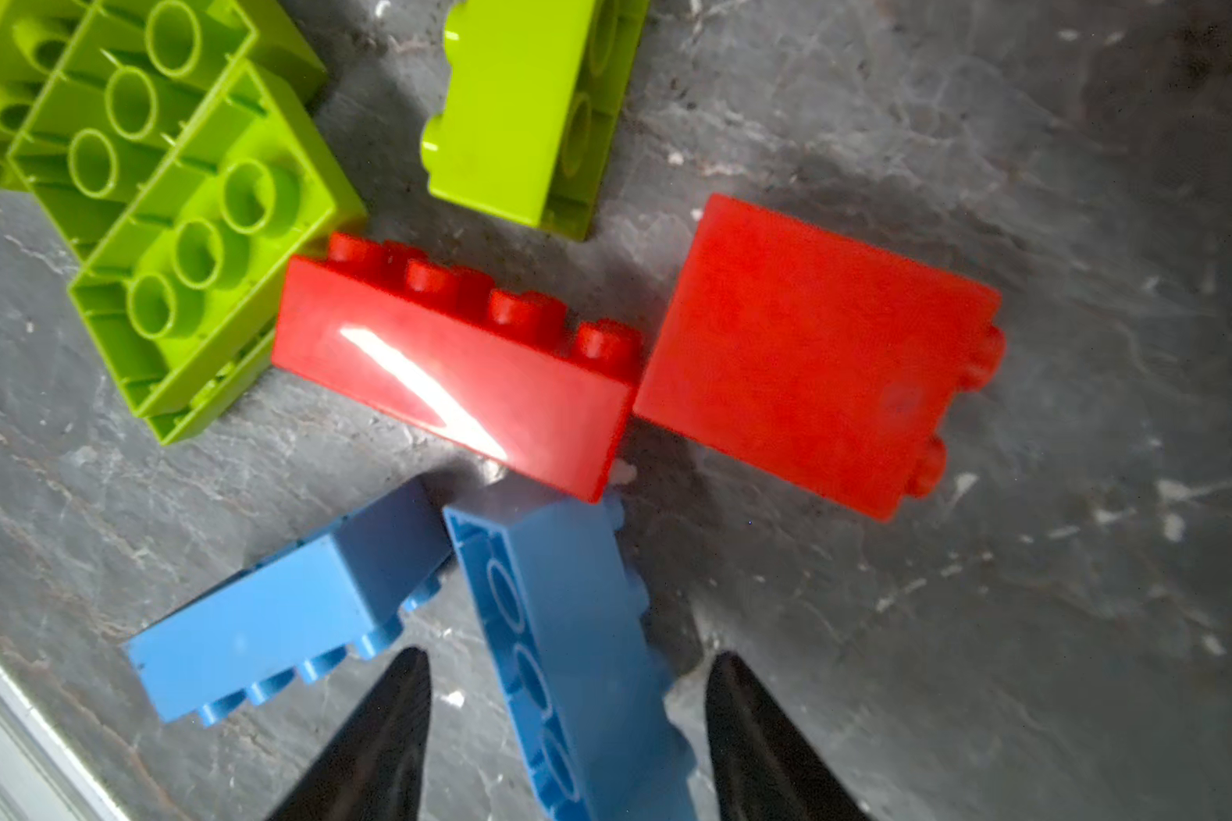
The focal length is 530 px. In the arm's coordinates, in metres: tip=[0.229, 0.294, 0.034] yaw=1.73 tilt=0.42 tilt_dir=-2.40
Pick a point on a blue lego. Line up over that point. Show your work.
Blue lego: at (558, 594)
Where the gripper would land: (583, 675)
Offset right in the picture ≈ -0.002 m
Offset up in the picture ≈ 0.019 m
Picture right, in the arm's axes = (cos(yaw), sin(yaw)) = (cos(1.73), sin(1.73)) = (-0.159, 0.987)
Picture up, in the arm's axes = (-sin(yaw), cos(yaw)) = (-0.987, -0.159)
Move = offset right × picture right + offset up × picture up = -0.002 × (-0.159, 0.987) + 0.019 × (-0.987, -0.159) = (-0.018, -0.005) m
New position = tip + move = (0.229, 0.294) + (-0.018, -0.005) = (0.211, 0.289) m
Length of the move = √((-0.018)² + (-0.005)²) = 0.019 m
Lined up before the move (within 0.02 m)? 0.019 < 0.02, so yes
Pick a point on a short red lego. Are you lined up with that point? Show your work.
Short red lego: at (824, 343)
Where the gripper would land: (583, 675)
Offset right in the picture ≈ 0.036 m
Offset up in the picture ≈ 0.058 m
Picture right, in the arm's axes = (cos(yaw), sin(yaw)) = (cos(1.73), sin(1.73)) = (-0.159, 0.987)
Picture up, in the arm's axes = (-sin(yaw), cos(yaw)) = (-0.987, -0.159)
Move = offset right × picture right + offset up × picture up = 0.036 × (-0.159, 0.987) + 0.058 × (-0.987, -0.159) = (-0.063, 0.026) m
New position = tip + move = (0.229, 0.294) + (-0.063, 0.026) = (0.166, 0.320) m
Length of the move = √((-0.063)² + 0.026²) = 0.068 m
Lined up (within 0.02 m)? 0.068 ≥ 0.02, so no
